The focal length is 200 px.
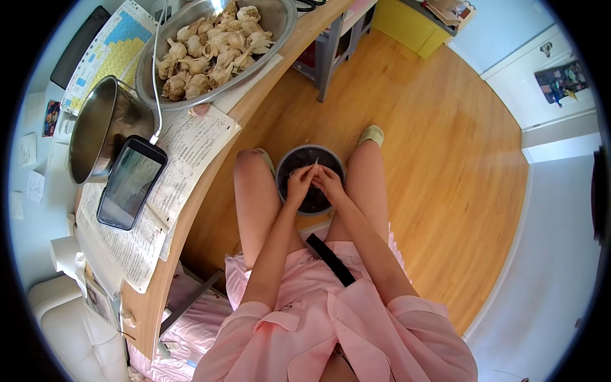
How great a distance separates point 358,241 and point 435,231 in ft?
2.925

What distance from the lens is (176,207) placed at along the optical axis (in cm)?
24.6

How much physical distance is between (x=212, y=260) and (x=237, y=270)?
53.2 centimetres

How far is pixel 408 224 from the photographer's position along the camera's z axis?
3.316 feet

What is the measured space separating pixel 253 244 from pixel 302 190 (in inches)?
7.45

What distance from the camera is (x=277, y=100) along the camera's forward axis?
3.290 feet

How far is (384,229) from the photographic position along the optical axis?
0.508m

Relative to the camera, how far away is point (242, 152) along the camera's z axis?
1.668ft

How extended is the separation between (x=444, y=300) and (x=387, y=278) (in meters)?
1.243

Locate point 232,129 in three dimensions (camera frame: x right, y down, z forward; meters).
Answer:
(-0.109, -0.093, 0.256)

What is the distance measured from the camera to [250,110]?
0.278 m

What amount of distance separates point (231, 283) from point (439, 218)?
3.824 feet

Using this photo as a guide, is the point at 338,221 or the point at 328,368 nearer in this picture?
the point at 328,368

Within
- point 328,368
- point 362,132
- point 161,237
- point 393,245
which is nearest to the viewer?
point 328,368

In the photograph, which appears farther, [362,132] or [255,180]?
[362,132]

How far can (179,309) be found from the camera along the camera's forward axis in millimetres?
539

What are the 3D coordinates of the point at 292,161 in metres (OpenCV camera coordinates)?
(-0.064, -0.135, 0.785)

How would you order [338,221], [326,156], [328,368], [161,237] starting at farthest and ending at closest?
[326,156] > [338,221] > [161,237] > [328,368]

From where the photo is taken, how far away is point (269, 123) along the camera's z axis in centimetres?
100.8

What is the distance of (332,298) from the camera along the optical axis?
0.291 metres

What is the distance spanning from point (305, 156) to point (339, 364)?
2.216 ft

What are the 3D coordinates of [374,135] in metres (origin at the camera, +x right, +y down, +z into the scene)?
(0.350, -0.314, 0.965)

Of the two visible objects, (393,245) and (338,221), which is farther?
(393,245)
